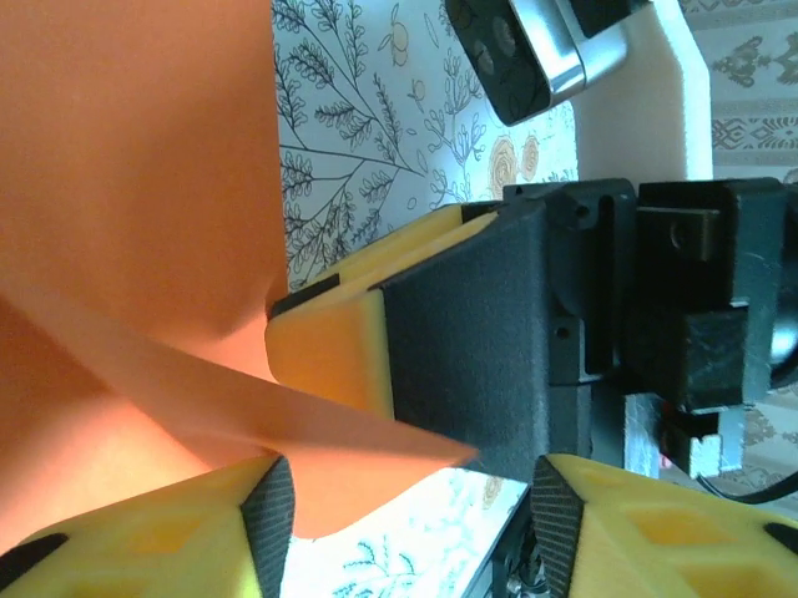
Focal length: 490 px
[request] By how much, and which way, is the orange paper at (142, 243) off to the side of the gripper?
[reply] Left: 2.3 inches.
[request] After going 0.5 inches forward, am I still short of the orange paper?
[reply] Yes.
[request] how far is the orange paper off the gripper line vertically in the hand cam
[reply] Up: 1.5 inches.
